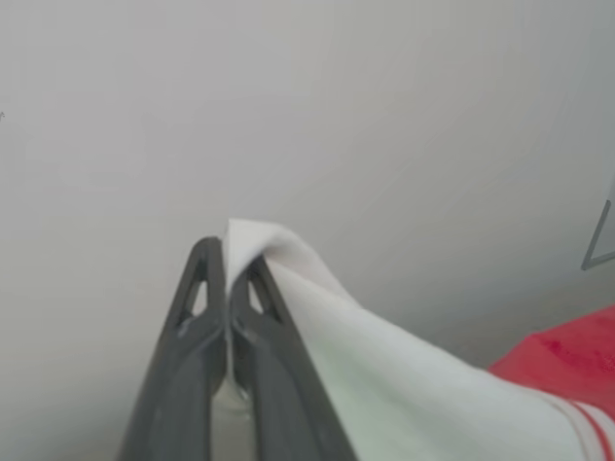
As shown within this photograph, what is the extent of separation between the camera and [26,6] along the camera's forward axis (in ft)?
1.069

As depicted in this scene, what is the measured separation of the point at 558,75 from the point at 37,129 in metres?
0.565

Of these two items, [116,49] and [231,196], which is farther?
[231,196]

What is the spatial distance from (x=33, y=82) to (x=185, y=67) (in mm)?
130

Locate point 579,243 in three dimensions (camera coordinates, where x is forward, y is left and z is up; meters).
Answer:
(0.820, -0.416, -0.017)

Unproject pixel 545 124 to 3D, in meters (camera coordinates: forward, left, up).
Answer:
(0.623, -0.286, 0.131)

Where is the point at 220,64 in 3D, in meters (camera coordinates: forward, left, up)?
(0.415, 0.078, 0.150)

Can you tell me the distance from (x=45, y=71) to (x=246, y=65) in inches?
6.95

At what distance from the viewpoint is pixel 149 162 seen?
0.447 metres

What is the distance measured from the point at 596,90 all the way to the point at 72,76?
1.971 feet

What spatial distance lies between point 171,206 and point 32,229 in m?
0.140

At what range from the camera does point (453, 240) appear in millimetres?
699

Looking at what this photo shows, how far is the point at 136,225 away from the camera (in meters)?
0.485

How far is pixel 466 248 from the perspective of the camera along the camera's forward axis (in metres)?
0.721

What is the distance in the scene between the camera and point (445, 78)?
0.522m

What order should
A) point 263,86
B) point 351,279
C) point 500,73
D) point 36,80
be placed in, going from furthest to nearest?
point 351,279
point 500,73
point 263,86
point 36,80

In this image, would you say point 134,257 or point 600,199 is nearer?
point 134,257

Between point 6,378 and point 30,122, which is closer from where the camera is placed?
point 30,122

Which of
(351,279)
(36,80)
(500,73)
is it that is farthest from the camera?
(351,279)

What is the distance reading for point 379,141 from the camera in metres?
0.540

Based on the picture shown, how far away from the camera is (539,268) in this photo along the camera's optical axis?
0.820 meters

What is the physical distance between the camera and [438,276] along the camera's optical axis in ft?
2.413
